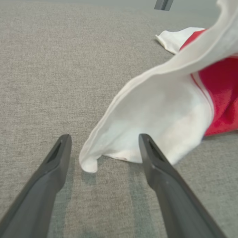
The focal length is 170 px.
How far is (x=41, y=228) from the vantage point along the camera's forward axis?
0.061 m

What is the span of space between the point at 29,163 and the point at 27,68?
104mm

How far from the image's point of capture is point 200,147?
0.153 meters

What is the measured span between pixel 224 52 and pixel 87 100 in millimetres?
110

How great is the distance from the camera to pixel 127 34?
0.245 metres

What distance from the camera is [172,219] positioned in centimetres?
6.2

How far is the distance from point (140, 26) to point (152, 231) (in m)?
0.273

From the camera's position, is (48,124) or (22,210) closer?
(22,210)

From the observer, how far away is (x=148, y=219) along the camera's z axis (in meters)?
0.113

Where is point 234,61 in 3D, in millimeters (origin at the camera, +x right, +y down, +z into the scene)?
(88, -44, 135)

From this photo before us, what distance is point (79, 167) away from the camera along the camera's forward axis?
12.1 centimetres

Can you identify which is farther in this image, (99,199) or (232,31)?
(99,199)

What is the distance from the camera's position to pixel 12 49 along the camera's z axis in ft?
0.601

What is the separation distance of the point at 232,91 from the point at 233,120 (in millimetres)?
25

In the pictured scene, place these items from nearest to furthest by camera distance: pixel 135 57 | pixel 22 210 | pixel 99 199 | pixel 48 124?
pixel 22 210, pixel 99 199, pixel 48 124, pixel 135 57

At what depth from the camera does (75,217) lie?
0.104 m

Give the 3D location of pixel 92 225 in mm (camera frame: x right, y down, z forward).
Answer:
(-17, 69, 104)
